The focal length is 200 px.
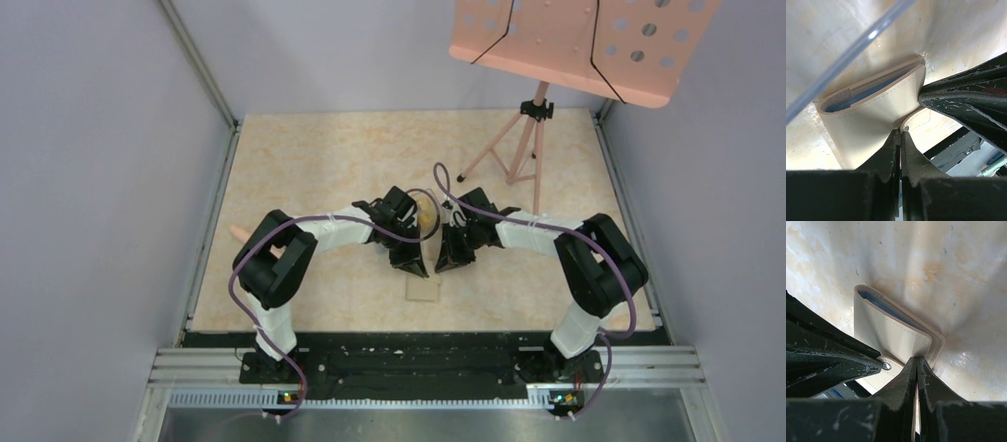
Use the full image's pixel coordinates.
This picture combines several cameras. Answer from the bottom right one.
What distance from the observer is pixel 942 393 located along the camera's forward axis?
7.9cm

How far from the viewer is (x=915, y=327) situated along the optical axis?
0.14 meters

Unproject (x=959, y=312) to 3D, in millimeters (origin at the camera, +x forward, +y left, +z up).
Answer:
(117, -38, 12)

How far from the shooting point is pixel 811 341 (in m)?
0.12

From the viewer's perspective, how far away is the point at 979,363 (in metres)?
0.12

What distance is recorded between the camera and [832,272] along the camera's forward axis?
19.0 centimetres

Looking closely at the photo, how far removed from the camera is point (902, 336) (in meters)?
0.14

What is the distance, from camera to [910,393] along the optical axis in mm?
84

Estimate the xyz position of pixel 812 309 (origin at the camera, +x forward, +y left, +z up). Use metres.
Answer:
(0.265, 0.104, 0.027)

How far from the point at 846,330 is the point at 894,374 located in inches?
3.43

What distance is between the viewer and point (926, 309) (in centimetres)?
13.4

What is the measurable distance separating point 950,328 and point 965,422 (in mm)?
102

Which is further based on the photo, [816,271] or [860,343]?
[816,271]

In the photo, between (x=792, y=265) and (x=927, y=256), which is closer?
(x=927, y=256)

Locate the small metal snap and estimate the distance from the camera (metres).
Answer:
(886, 366), 0.170 metres

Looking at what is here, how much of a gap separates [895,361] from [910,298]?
53 millimetres

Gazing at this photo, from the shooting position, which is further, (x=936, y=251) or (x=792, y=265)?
(x=792, y=265)

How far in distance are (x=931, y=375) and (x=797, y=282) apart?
218mm
